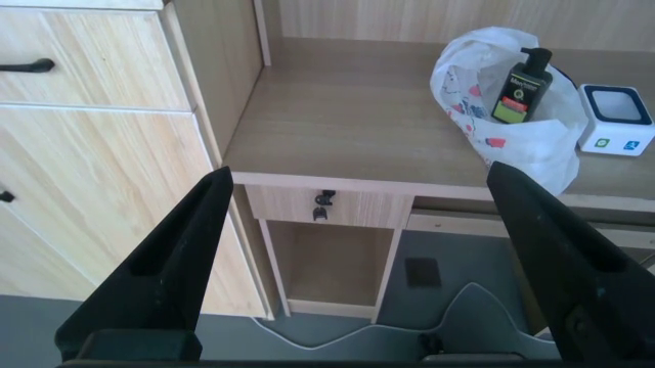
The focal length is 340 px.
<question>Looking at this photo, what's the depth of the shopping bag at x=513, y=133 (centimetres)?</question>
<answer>44.7 centimetres</answer>
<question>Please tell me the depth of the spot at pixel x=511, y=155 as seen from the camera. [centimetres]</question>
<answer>46.6 centimetres</answer>
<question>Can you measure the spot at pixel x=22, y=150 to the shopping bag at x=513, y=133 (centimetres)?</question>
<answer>73.1 centimetres</answer>
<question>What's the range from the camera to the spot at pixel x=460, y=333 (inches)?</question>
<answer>39.6 inches</answer>
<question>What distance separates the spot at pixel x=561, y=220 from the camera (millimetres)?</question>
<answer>94 millimetres</answer>
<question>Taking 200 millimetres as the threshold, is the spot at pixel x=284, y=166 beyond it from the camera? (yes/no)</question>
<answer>yes</answer>
